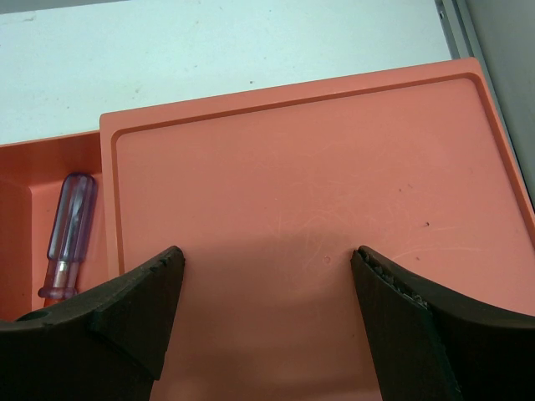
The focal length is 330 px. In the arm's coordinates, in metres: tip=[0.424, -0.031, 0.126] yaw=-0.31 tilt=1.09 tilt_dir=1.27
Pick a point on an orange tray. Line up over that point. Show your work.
Orange tray: pixel (268, 183)
Where the gripper would land: (267, 254)
Error right in the image ≈ 0.001 m
Error up in the image ≈ 0.034 m
Image right, in the arm's axes = (cos(yaw), sin(yaw)) = (cos(-0.31), sin(-0.31)) = (0.952, -0.305)
Image up, in the arm's axes = (-sin(yaw), cos(yaw)) = (0.305, 0.952)
Move = error right × image right + error up × image up = 0.001 × (0.952, -0.305) + 0.034 × (0.305, 0.952) = (0.011, 0.032) m
Target = tip + move = (0.424, -0.031) + (0.011, 0.032) = (0.435, 0.001) m
Distance to move = √(0.011² + 0.032²) = 0.034 m
Lined up to begin with (within 0.02 m)? 0.034 ≥ 0.02, so no
